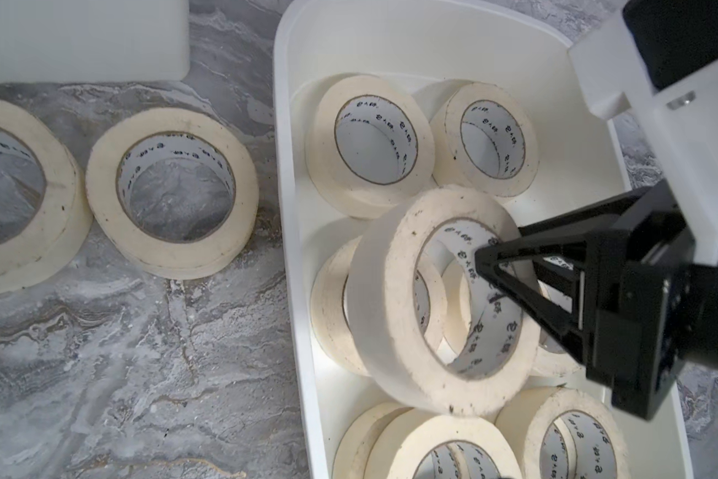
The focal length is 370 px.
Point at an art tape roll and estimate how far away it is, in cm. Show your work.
Pixel: (370, 140)
Endpoints: (310, 175), (422, 112)
Span in pixels = sqrt((422 - 310)^2 + (175 - 112)^2) = 129 px
Real span ≈ 12.0 cm
Distance = focal length * real span / span in pixels = 370 * 12.0 / 129 = 34.4 cm
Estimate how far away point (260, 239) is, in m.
0.317
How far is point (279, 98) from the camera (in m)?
0.243
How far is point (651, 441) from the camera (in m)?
0.333
